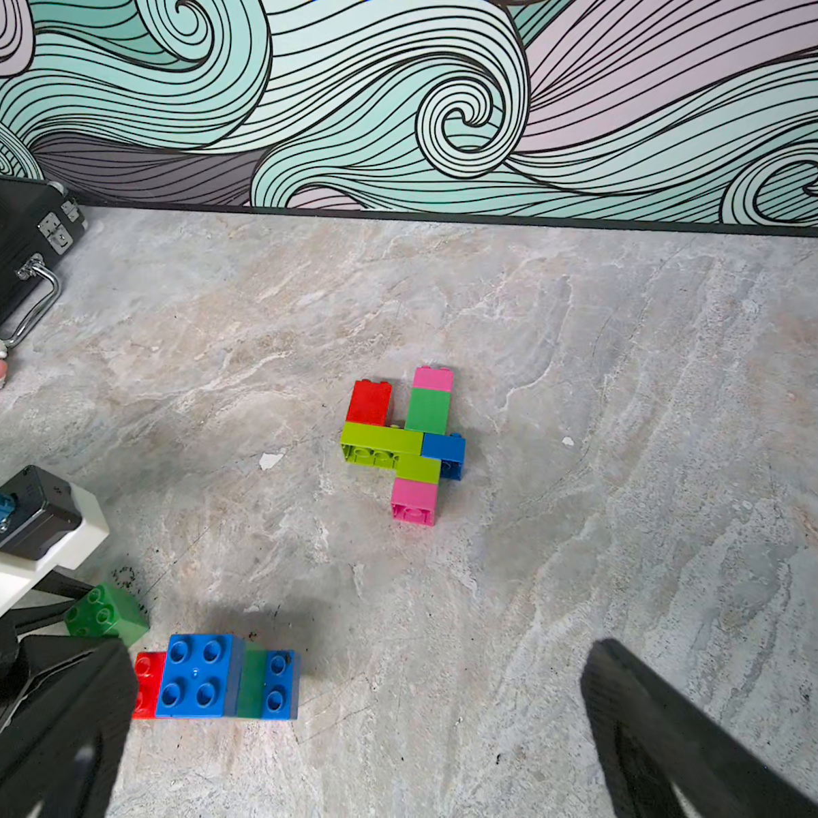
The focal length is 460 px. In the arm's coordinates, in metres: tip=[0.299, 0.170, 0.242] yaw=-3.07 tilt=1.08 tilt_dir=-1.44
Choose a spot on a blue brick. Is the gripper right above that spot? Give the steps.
Blue brick: at (202, 669)
Going straight down, the gripper lands at: (392, 725)
Offset right in the image ≈ -0.084 m
Offset up in the image ≈ 0.015 m
Image right, in the arm's axes = (cos(yaw), sin(yaw)) = (cos(-3.07), sin(-3.07)) = (-0.997, -0.072)
Image up, in the arm's axes = (-sin(yaw), cos(yaw)) = (0.072, -0.997)
Move = offset right · image right + offset up · image up = -0.084 · (-0.997, -0.072) + 0.015 · (0.072, -0.997) = (0.085, -0.009) m
New position = tip + move = (0.299, 0.170) + (0.085, -0.009) = (0.384, 0.161) m
Distance to move = √(0.085² + (-0.009)²) = 0.085 m
Lined up (within 0.02 m)? 0.085 ≥ 0.02, so no
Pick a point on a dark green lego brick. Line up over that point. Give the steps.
Dark green lego brick: at (106, 611)
Going straight down, the gripper lands at: (392, 725)
Offset right in the image ≈ -0.195 m
Offset up in the image ≈ 0.059 m
Image right, in the arm's axes = (cos(yaw), sin(yaw)) = (cos(-3.07), sin(-3.07)) = (-0.997, -0.072)
Image up, in the arm's axes = (-sin(yaw), cos(yaw)) = (0.072, -0.997)
Move = offset right · image right + offset up · image up = -0.195 · (-0.997, -0.072) + 0.059 · (0.072, -0.997) = (0.199, -0.045) m
New position = tip + move = (0.299, 0.170) + (0.199, -0.045) = (0.498, 0.125) m
Distance to move = √(0.199² + (-0.045)²) = 0.204 m
Already lined up (within 0.02 m)? 0.204 ≥ 0.02, so no
